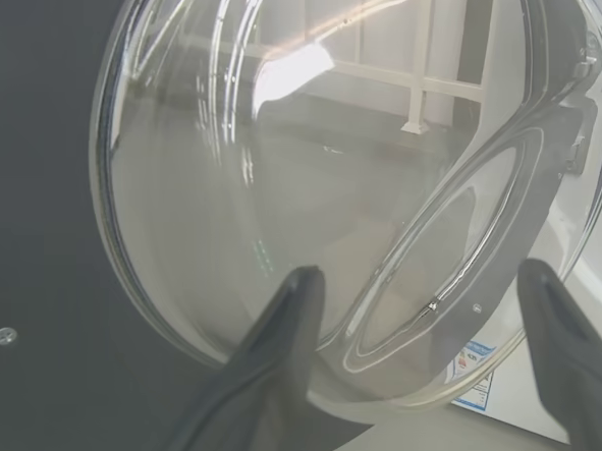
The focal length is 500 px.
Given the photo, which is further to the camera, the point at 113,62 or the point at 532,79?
the point at 532,79

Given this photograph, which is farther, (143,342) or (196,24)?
(143,342)

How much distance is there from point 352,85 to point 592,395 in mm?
153

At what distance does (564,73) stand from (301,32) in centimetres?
14.6

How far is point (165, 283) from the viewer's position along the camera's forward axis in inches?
8.43

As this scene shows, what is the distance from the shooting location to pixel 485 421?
0.640m

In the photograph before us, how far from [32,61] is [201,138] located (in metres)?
0.054

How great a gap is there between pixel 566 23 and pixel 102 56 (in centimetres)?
20.3

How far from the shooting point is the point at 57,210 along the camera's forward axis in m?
0.194

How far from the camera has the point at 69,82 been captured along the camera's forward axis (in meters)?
0.178

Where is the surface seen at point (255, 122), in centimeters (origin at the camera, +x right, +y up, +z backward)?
(-1.6, 3.7, -18.7)

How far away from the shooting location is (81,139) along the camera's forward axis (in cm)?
18.6

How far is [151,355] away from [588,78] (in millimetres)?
243

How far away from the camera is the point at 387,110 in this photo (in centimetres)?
20.3

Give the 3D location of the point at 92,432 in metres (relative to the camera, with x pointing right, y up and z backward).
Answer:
(-0.083, -0.085, -0.239)

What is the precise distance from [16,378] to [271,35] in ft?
0.521

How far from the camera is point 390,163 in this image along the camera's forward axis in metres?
0.212

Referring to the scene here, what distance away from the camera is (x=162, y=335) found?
0.733 feet

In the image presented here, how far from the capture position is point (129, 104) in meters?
0.185

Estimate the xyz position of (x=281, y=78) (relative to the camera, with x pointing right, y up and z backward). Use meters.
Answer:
(-0.007, 0.053, -0.185)

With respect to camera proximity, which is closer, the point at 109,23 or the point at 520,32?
the point at 109,23
